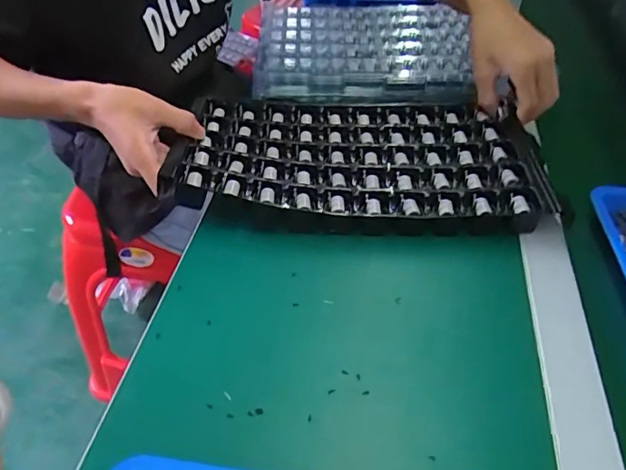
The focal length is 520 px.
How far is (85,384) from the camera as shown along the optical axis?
3.716 feet

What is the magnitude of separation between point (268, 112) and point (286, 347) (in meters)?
0.296

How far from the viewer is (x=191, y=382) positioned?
0.377m

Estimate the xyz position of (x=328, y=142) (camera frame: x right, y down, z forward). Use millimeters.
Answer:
(17, -97, 551)

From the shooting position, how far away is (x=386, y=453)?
0.347 metres

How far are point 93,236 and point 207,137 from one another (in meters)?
0.407

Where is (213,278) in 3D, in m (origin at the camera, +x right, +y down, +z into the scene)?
(-0.084, 0.036, 0.441)

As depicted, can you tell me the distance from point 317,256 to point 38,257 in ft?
3.905

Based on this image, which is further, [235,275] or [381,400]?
[235,275]

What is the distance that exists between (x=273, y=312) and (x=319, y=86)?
0.320 meters

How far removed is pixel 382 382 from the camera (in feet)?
1.229

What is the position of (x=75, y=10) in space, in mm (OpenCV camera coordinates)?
(-273, -258, 603)

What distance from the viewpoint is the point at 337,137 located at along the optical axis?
0.558 metres

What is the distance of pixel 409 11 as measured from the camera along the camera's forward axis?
2.482ft

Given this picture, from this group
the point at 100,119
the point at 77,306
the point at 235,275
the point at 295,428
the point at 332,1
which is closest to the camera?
the point at 295,428

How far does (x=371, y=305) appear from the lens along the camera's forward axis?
1.389 feet

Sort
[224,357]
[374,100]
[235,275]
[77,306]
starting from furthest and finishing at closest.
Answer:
1. [77,306]
2. [374,100]
3. [235,275]
4. [224,357]

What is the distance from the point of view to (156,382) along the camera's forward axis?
1.237 feet

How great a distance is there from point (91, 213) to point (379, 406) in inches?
24.75

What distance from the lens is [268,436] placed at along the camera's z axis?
35.2 centimetres

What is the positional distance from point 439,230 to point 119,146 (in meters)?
0.311

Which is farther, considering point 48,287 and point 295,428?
point 48,287

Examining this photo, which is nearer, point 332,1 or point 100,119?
point 100,119
